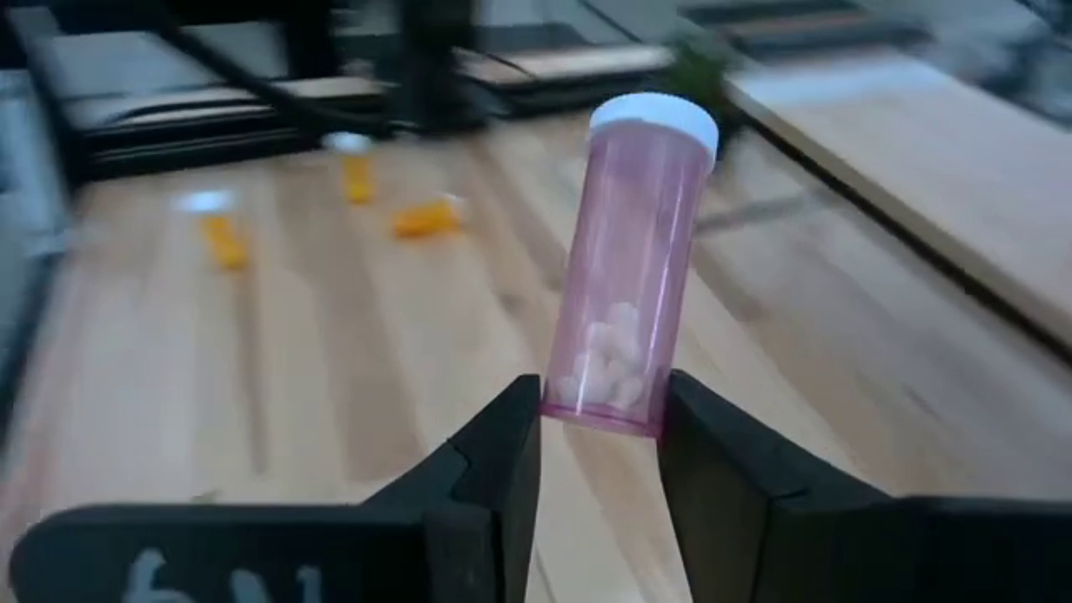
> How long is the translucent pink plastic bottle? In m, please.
0.064 m
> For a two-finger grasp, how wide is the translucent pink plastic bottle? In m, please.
0.023 m
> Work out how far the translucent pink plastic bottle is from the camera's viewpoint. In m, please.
0.106 m
